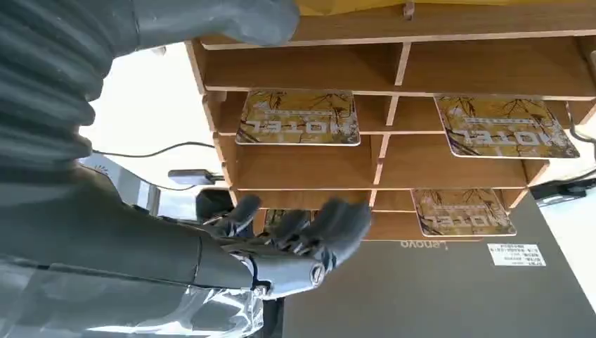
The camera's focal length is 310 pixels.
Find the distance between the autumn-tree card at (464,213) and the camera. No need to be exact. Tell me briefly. The distance between the lens and the autumn-tree card at (464,213) is 19 cm.
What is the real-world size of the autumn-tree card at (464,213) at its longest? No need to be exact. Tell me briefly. The span of the autumn-tree card at (464,213) along its longest direction is 6 cm.
